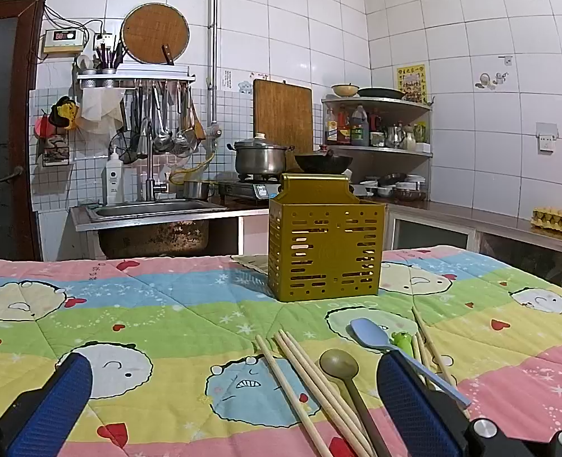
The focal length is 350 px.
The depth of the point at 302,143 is 2.14 m.
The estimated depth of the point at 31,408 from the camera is 0.06 m.
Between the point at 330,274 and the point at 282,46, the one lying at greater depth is the point at 282,46.
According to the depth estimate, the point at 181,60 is 1.63 m from the camera.
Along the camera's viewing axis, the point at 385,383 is 0.10 m out.
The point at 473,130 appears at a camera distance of 1.89 m.
